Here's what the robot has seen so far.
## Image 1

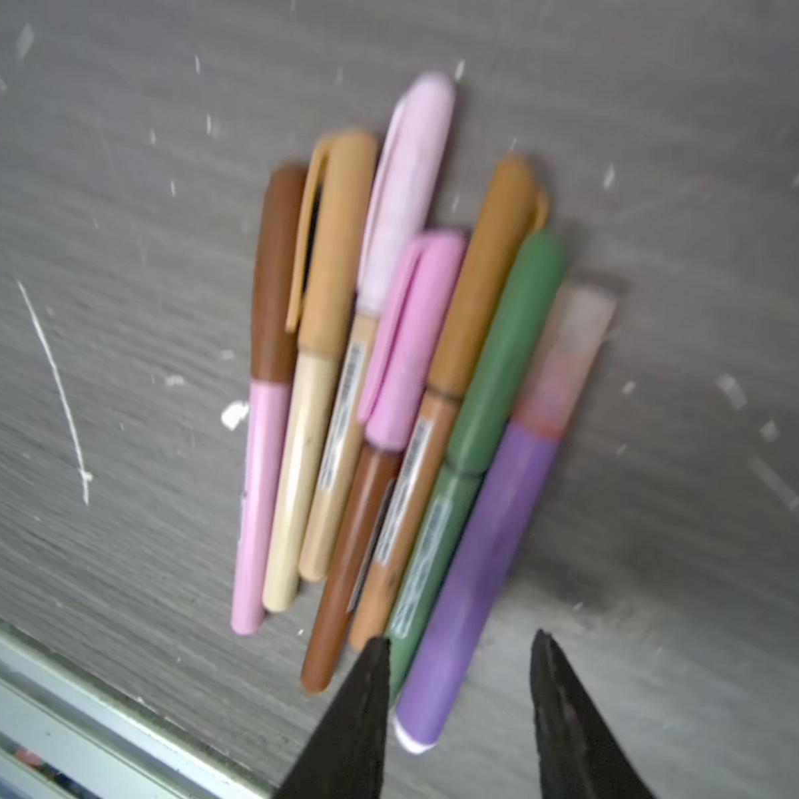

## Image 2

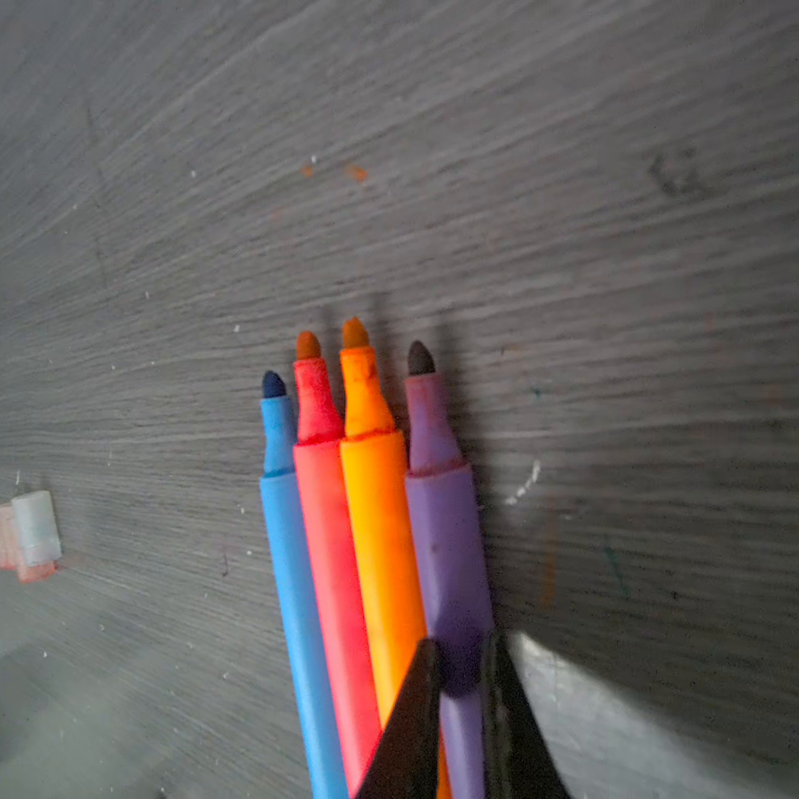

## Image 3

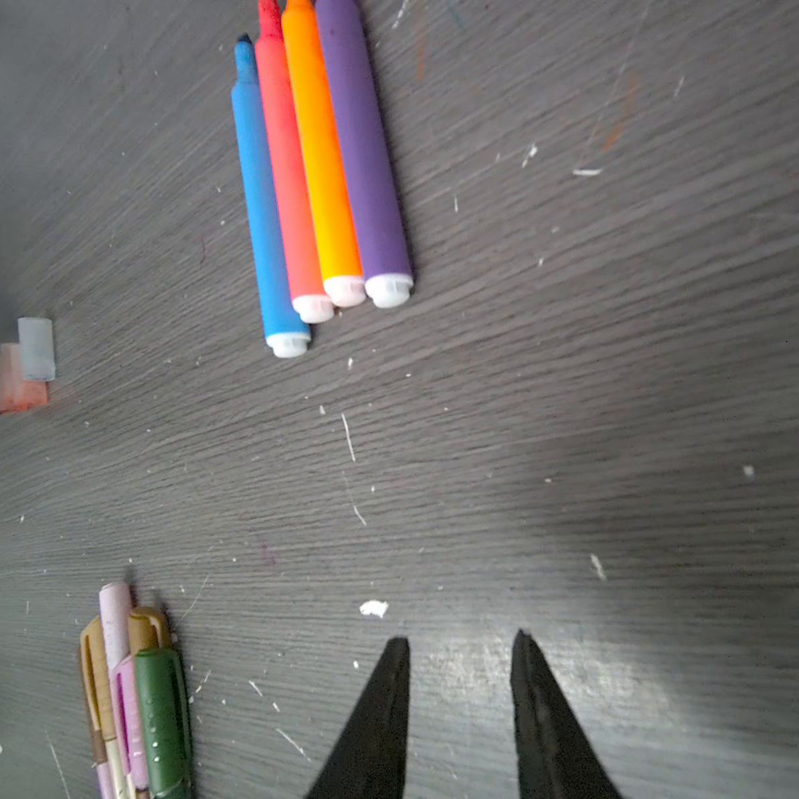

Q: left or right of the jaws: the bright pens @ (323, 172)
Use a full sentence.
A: The bright pens @ (323, 172) lies to the gripper's left.
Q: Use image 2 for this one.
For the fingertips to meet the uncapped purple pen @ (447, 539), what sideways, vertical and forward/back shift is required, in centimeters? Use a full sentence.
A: Relative to the gripper's fingertips, the uncapped purple pen @ (447, 539) is positioned 0 cm left, 2 cm up and 1 cm forward.
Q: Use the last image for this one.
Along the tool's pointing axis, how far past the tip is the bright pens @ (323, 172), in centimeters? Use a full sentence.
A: The axial distance from the jaws to the bright pens @ (323, 172) is 10 cm.
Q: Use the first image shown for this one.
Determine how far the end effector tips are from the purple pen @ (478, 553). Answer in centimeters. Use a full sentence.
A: The straight-line distance between the gripper tips and the purple pen @ (478, 553) is 3 cm.
